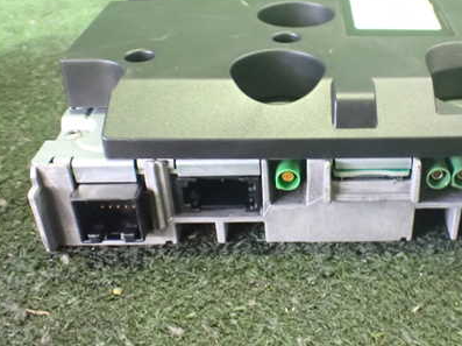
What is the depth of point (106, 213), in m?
0.196
